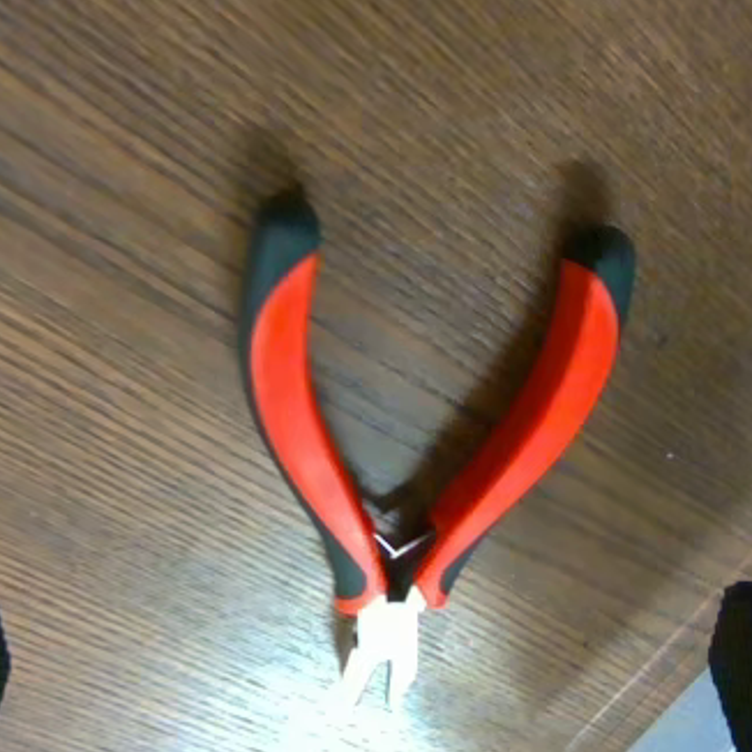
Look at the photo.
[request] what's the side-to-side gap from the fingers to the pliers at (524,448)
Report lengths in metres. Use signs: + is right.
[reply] 0.03
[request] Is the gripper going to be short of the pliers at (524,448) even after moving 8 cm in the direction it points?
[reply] No.
